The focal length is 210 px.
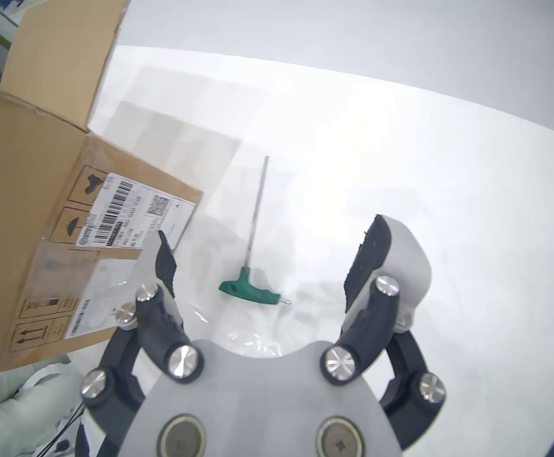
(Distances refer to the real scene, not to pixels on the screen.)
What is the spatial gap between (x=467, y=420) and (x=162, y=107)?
590 mm

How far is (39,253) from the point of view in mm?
159

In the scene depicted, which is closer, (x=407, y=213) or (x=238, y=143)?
(x=407, y=213)

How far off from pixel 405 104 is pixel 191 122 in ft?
1.027

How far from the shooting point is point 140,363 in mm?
285

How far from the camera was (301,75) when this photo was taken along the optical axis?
29.2cm

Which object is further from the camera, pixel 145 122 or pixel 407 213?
pixel 145 122

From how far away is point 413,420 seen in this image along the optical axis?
5.4cm

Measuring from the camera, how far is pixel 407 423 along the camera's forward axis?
0.053 meters

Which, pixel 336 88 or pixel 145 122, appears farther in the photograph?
pixel 145 122

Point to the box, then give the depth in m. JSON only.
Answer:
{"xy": [38, 182], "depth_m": 0.138}

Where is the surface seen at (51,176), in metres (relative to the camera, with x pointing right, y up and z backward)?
(-0.159, 0.033, -0.143)

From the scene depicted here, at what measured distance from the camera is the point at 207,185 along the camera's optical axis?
30.5 cm

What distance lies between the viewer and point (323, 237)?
0.793 ft

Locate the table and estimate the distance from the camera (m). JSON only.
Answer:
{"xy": [389, 151], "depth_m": 0.236}

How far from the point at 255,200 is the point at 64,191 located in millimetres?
187

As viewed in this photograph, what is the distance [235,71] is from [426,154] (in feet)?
1.015

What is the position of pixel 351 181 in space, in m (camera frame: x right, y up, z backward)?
(0.099, 0.047, -0.243)

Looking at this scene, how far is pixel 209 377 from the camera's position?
0.054 meters
